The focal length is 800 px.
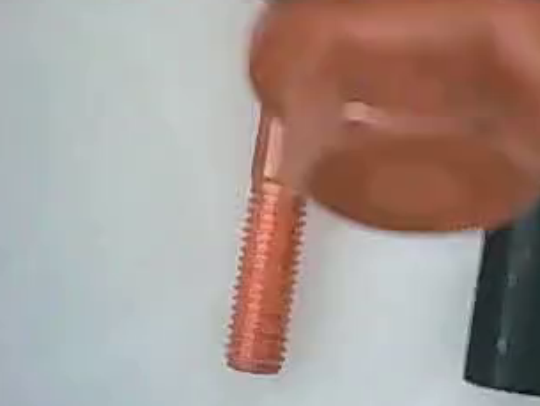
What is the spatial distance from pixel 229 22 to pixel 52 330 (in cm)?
12.1

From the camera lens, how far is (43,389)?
0.903ft

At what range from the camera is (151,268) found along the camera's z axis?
0.271 meters

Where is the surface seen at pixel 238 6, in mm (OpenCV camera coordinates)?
(-11, -65, 262)

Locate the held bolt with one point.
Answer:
[418,94]

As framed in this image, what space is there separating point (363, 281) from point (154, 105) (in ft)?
0.301

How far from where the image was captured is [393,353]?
27.6cm

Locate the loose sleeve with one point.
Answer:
(537,281)

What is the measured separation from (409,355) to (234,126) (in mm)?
97

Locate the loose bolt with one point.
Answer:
[262,281]

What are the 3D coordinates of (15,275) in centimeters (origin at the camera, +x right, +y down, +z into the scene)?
(-8.8, 2.5, 27.1)

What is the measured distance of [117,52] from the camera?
0.264 meters

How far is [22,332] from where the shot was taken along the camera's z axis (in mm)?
273

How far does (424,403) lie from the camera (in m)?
0.278

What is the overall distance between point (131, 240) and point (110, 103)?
47mm

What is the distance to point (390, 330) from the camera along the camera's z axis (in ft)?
0.902

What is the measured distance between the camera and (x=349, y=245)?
0.891 ft
